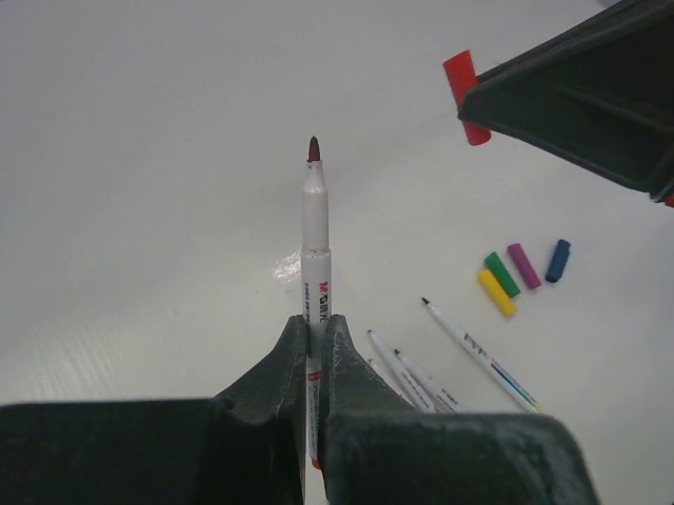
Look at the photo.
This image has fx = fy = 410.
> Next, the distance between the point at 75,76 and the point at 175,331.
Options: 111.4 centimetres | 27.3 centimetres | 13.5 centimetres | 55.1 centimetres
27.3 centimetres
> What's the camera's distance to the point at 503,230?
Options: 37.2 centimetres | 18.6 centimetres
37.2 centimetres
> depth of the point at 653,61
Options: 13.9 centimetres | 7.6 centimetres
13.9 centimetres
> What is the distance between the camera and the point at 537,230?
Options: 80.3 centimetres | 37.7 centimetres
37.7 centimetres
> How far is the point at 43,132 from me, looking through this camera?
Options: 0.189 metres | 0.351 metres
0.351 metres
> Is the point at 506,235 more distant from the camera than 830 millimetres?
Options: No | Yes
No
